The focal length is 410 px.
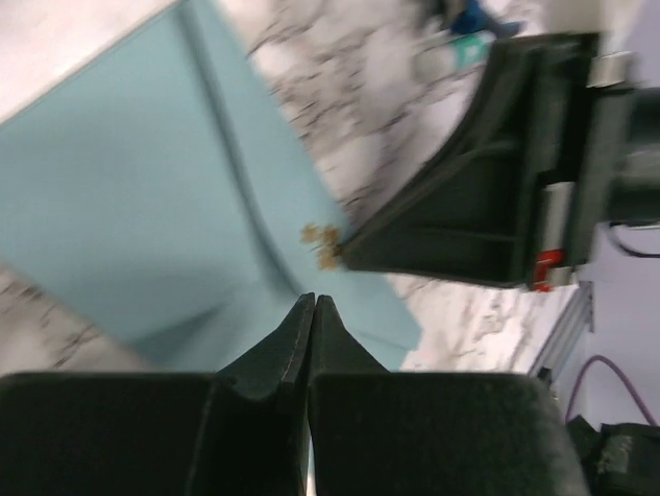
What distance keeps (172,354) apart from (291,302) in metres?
0.058

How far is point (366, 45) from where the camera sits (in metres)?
0.218

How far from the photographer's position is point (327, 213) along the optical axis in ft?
0.665

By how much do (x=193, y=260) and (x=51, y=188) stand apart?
50mm

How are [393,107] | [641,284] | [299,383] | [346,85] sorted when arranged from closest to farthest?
[299,383] < [346,85] < [393,107] < [641,284]

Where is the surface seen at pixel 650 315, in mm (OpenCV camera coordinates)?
(470, 99, 586)

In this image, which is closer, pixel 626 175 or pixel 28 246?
pixel 28 246

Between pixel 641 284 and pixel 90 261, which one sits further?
pixel 641 284

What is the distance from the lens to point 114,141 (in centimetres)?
13.1

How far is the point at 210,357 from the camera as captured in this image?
6.30 inches

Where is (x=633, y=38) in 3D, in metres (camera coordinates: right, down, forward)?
(0.357, -0.247, 0.475)

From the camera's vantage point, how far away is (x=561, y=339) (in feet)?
1.793

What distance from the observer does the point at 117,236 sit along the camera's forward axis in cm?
13.3

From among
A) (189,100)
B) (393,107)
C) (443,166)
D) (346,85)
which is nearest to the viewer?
(189,100)

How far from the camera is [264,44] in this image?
0.562ft

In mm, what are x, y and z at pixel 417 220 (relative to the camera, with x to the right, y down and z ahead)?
(40, -12, 187)

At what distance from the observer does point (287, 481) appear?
0.229 feet

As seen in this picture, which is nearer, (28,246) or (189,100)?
(28,246)

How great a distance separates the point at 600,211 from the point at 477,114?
2.58 inches

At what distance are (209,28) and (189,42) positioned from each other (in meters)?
0.011

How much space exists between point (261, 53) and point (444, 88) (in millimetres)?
158

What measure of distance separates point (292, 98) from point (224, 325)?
0.103 meters

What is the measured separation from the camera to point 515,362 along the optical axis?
1.392 feet
